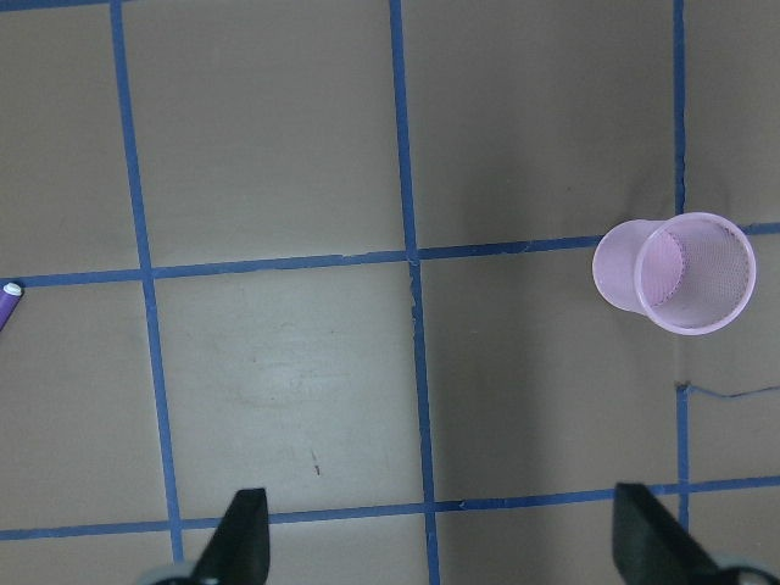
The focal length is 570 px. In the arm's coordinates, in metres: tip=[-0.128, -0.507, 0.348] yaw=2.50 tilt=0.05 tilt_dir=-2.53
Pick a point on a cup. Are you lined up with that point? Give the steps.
Cup: pixel (680, 271)
Spot straight below the gripper: (404, 332)
Gap right in the picture ≈ 0.250 m
Gap up in the picture ≈ 0.051 m
Picture right, in the arm's axes = (cos(yaw), sin(yaw)) = (cos(2.50), sin(2.50)) = (-0.801, 0.598)
Picture up, in the arm's axes = (-sin(yaw), cos(yaw)) = (-0.598, -0.801)
Move = gap right × picture right + gap up × picture up = 0.250 × (-0.801, 0.598) + 0.051 × (-0.598, -0.801) = (-0.231, 0.109) m
New position = tip + move = (-0.128, -0.507) + (-0.231, 0.109) = (-0.359, -0.398) m
Distance to move = √((-0.231)² + 0.109²) = 0.255 m
Lined up (within 0.02 m)? 0.255 ≥ 0.02, so no
